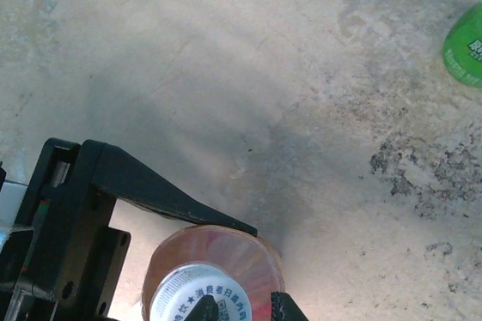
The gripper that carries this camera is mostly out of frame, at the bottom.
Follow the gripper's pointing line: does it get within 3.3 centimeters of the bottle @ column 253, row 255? yes
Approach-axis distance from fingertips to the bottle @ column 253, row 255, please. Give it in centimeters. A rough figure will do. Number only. 5
